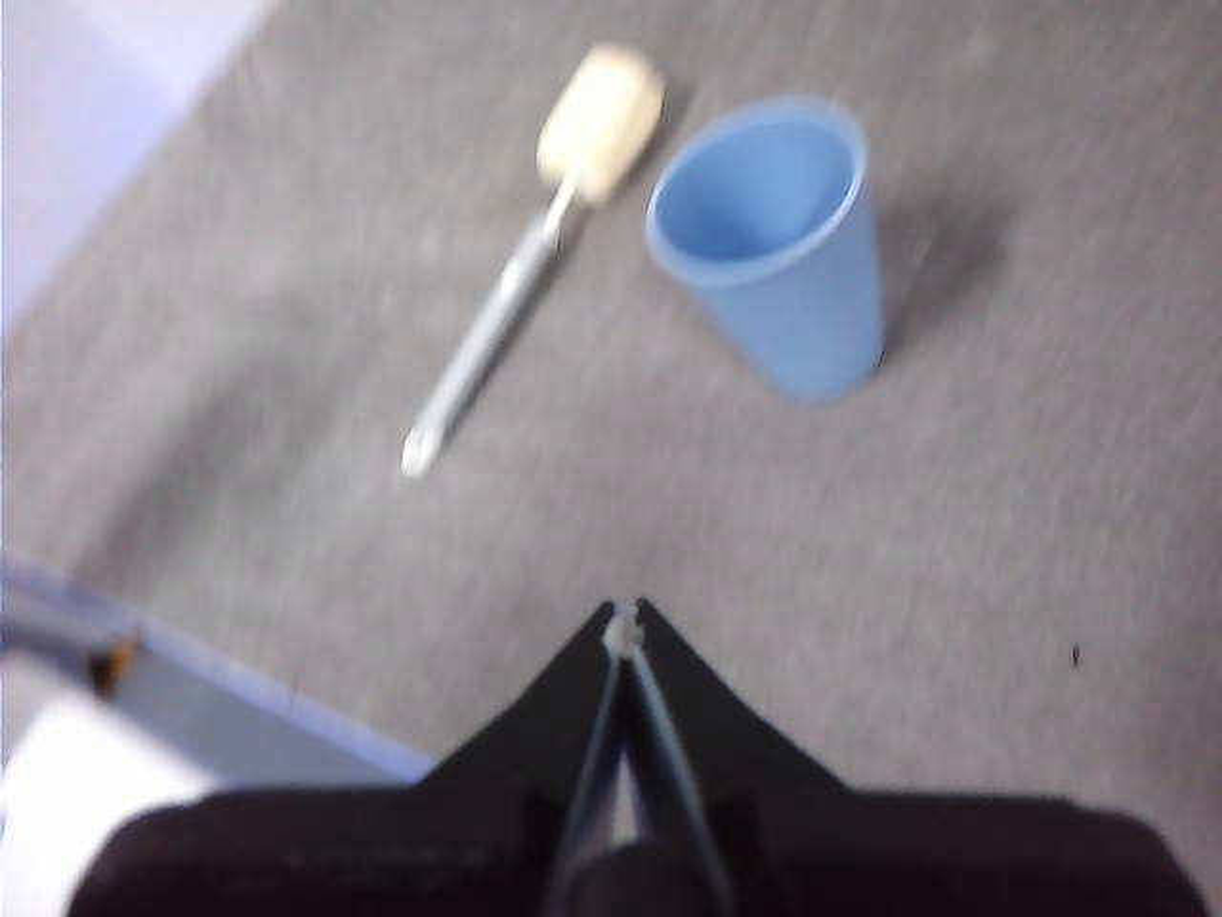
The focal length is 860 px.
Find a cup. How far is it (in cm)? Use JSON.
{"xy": [760, 214], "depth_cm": 36.6}
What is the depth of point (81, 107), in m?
0.809
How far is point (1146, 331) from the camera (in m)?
0.341
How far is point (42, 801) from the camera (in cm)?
46.4
